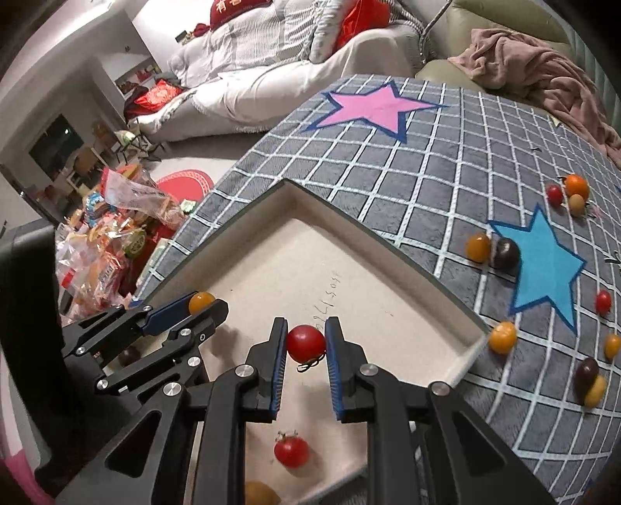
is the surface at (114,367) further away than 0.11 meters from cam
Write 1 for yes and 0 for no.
1
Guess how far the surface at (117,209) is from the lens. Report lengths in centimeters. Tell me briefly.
From where the picture was taken, the surface at (117,209) is about 59.4 centimeters away.
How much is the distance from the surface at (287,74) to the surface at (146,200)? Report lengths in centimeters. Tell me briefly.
Measured in 3D, the distance from the surface at (287,74) to the surface at (146,200) is 81.7 centimeters.
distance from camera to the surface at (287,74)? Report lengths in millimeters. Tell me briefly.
Looking through the camera, the surface at (287,74) is about 817 millimeters away.
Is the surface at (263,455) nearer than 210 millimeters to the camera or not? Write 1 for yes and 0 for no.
1
